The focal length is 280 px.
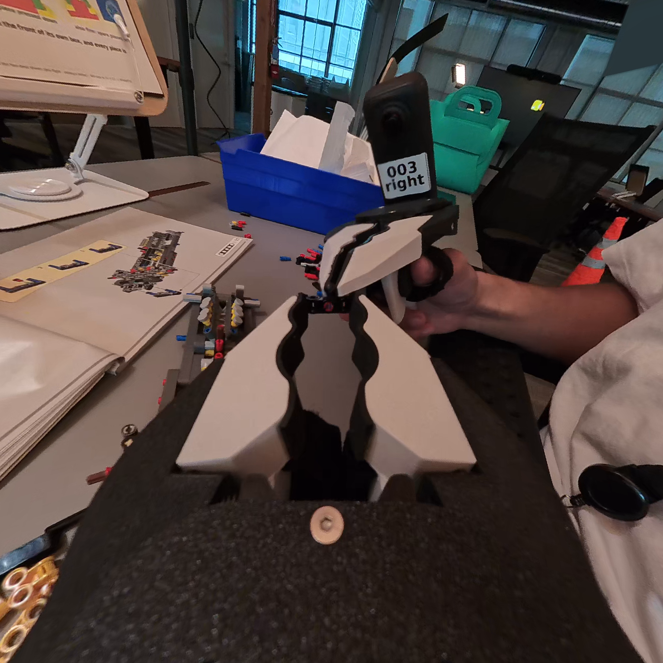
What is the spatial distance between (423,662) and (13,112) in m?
2.839

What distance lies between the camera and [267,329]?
10.7 cm

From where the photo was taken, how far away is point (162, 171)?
22.86 inches

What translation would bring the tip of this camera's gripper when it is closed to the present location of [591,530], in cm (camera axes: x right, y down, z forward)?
(17.1, 14.5, 3.0)

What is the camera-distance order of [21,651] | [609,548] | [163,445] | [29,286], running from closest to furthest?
[21,651]
[163,445]
[609,548]
[29,286]

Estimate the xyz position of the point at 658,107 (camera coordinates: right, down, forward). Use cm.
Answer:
(549.2, -375.3, 466.9)

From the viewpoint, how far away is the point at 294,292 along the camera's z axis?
345 millimetres

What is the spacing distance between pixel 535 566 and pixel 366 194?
471 millimetres

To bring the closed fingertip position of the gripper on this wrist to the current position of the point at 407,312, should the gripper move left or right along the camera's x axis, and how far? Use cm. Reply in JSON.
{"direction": "right", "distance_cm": 6.1}

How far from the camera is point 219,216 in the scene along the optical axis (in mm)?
472

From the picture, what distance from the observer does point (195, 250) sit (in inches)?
14.43

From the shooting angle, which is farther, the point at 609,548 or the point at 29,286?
the point at 29,286

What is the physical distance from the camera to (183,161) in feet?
2.181

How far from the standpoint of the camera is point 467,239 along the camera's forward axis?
2.212 feet

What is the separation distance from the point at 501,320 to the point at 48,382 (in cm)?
37.8

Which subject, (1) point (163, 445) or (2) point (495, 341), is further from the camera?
(2) point (495, 341)

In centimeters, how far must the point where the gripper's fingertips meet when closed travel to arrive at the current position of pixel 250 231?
35.9

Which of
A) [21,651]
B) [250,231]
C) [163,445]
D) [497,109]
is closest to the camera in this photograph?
[21,651]

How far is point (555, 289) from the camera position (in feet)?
0.959

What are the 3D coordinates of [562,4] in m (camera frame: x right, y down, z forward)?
(3.400, -4.806, 4.090)

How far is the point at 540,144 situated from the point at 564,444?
4.397 ft

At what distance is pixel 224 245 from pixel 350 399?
0.288 meters

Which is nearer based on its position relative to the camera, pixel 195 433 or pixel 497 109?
pixel 195 433

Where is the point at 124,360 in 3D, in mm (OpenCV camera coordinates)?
(-160, 22, 214)

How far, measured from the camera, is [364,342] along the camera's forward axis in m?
0.104

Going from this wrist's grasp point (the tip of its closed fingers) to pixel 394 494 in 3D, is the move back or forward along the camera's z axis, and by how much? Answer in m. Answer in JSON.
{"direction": "back", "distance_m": 0.095}

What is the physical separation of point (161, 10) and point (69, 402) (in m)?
5.461
